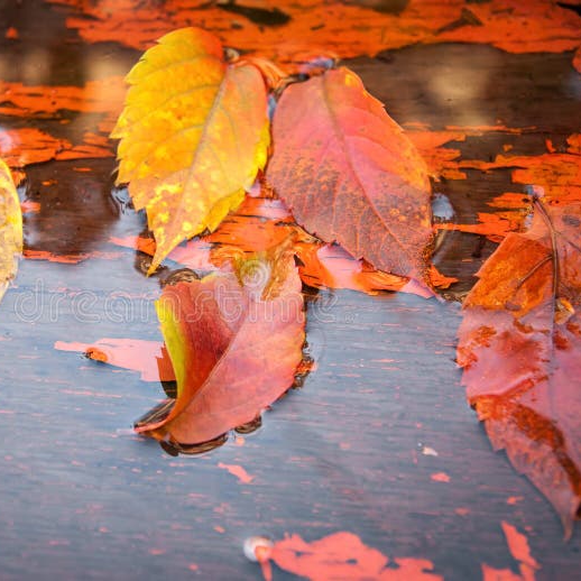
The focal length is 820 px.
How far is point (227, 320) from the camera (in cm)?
19.6
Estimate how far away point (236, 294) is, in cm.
19.8
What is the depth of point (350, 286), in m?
0.210
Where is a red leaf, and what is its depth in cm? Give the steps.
Position in the image: (352, 172)
Opposite edges: (294, 84), (422, 277)
Size in pixels = √((422 - 294)² + (277 - 84)²) = 232 px
Actual size ≈ 5.9 cm
Distance from the camera = focal length · actual size / size in pixels = 820 · 5.9 / 232 = 20.9 cm
